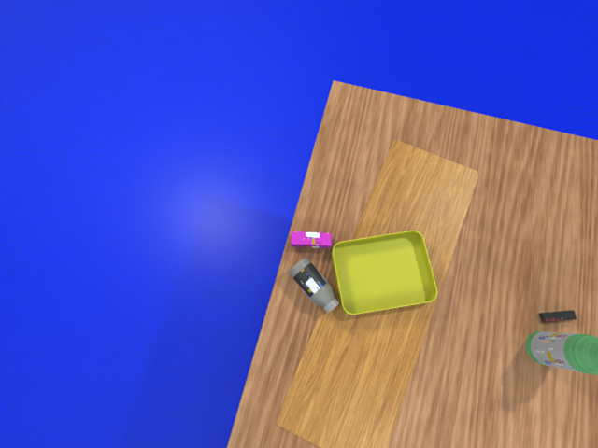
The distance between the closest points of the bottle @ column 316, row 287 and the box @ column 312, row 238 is 2.5 centimeters.
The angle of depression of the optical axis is 75°.
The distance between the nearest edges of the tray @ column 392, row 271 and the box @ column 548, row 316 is 21.0 centimeters.
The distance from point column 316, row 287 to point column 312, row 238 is 10.1 centimeters.
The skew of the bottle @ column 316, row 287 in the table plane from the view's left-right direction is 51°.
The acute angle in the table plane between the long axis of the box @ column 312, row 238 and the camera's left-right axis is 2°.
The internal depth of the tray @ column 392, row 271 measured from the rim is 2.3 centimeters.
